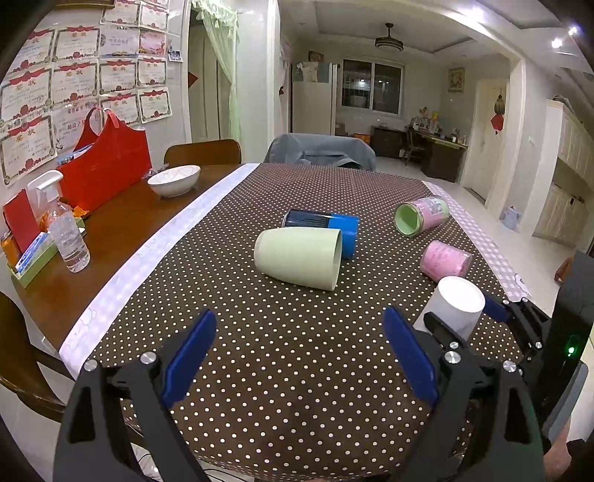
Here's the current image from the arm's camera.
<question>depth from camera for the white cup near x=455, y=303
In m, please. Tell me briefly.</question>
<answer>About 0.155 meters from the camera.</answer>
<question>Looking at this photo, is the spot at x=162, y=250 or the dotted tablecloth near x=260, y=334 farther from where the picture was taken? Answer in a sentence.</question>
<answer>I think the spot at x=162, y=250.</answer>
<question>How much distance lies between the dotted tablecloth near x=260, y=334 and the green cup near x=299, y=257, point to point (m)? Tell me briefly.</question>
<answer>Around 0.098 meters.</answer>
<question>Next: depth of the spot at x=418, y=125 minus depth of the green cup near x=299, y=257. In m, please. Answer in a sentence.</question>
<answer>I'd say 3.656 meters.</answer>
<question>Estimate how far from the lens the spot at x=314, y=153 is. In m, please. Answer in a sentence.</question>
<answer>I'd say 0.982 meters.</answer>
